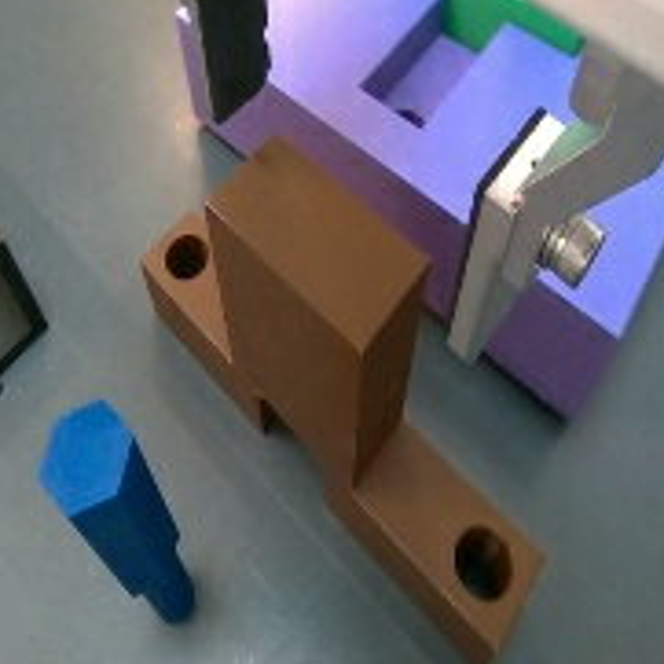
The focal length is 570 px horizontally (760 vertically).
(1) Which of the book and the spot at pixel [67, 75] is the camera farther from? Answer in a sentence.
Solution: I can't see the book here.
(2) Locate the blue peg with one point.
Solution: [119, 504]
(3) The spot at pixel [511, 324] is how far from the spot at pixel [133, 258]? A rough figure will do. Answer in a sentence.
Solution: Between the spot at pixel [133, 258] and the spot at pixel [511, 324], the distance is 7 in.
